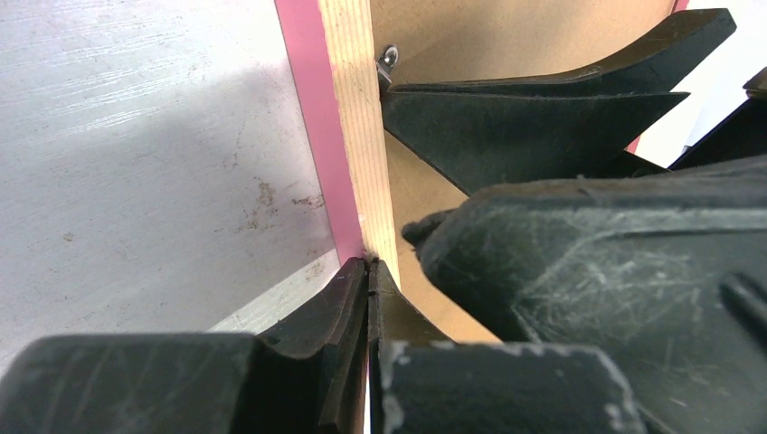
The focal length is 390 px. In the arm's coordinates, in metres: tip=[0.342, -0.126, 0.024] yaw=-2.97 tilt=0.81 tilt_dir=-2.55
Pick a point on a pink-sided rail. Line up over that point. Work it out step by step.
Pink-sided rail: pixel (345, 228)
Going straight down, the gripper lands at: (339, 246)
Offset right in the picture ≈ -0.003 m
Offset up in the picture ≈ 0.016 m
Picture right, in the arm's axes = (cos(yaw), sin(yaw)) = (cos(-2.97), sin(-2.97)) = (-0.985, -0.171)
Picture up, in the arm's axes = (-sin(yaw), cos(yaw)) = (0.171, -0.985)
Move = offset right · picture right + offset up · picture up = -0.003 · (-0.985, -0.171) + 0.016 · (0.171, -0.985) = (0.006, -0.015) m
New position = tip + move = (0.342, -0.126) + (0.006, -0.015) = (0.348, -0.141) m
Length of the move = √(0.006² + (-0.015)²) = 0.016 m
Lined up before the move (within 0.02 m)? 0.016 < 0.02, so yes
